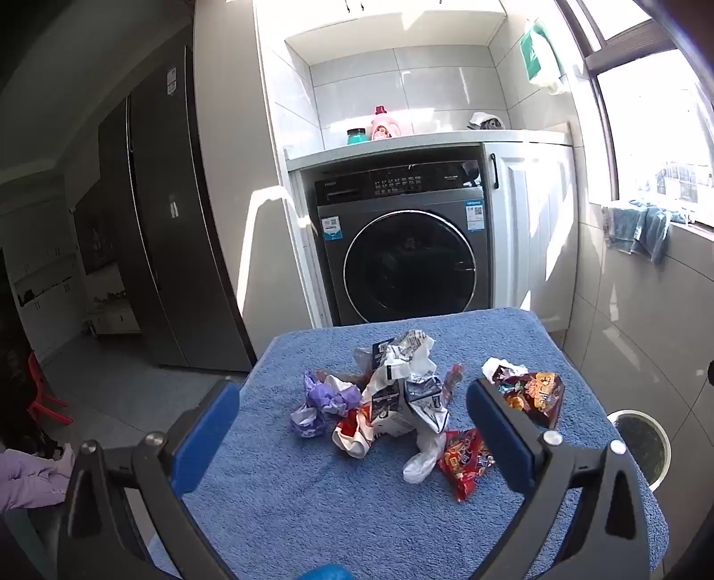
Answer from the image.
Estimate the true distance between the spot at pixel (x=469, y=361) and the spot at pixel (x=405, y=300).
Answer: 22.7 inches
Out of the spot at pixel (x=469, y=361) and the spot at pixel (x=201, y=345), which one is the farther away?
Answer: the spot at pixel (x=201, y=345)
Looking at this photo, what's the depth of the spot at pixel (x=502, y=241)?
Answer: 34.9 inches
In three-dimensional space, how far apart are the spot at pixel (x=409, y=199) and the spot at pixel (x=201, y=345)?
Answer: 49.2 inches
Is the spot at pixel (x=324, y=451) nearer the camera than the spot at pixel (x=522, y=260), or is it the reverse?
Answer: the spot at pixel (x=324, y=451)
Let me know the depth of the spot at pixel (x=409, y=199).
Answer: 33.8 inches
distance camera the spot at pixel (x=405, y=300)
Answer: 39.2 inches
